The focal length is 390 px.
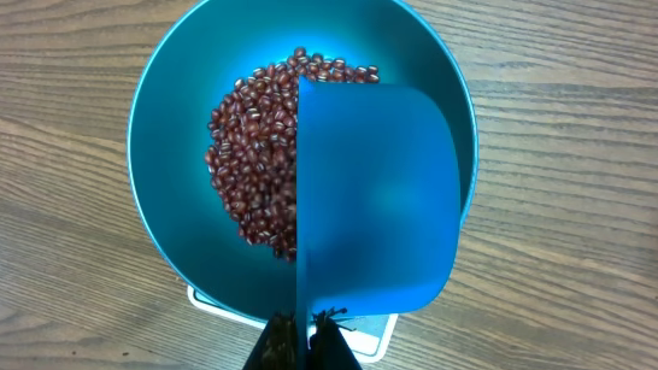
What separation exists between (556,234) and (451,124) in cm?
14.5

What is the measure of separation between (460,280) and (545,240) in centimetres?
6.2

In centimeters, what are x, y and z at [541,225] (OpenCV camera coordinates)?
(14.5, 2.8, 27.2)

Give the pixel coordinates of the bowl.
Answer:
[159, 159]

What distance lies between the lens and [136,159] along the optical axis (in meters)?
0.19

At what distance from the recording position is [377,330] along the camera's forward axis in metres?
0.27

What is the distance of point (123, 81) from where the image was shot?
295 mm

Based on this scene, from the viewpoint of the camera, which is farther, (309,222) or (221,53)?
(221,53)

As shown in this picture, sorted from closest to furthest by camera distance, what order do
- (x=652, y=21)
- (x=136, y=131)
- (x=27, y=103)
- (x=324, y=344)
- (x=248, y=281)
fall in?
(x=324, y=344)
(x=136, y=131)
(x=248, y=281)
(x=652, y=21)
(x=27, y=103)

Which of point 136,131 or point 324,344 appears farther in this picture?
point 136,131

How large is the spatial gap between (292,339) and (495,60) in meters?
0.25

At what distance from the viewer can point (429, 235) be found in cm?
9.6

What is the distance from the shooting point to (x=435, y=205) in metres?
0.10

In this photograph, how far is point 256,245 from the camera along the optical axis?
239 millimetres

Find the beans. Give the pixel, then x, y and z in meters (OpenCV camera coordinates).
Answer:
(246,159), at (-0.050, -0.015, 0.235)

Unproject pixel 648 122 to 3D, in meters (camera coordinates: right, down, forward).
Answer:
(0.205, -0.040, 0.259)

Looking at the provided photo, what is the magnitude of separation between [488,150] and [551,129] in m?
0.04

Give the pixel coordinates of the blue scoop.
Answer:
[379,195]

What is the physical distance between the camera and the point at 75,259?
1.026ft

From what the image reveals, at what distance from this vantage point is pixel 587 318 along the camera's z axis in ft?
0.90
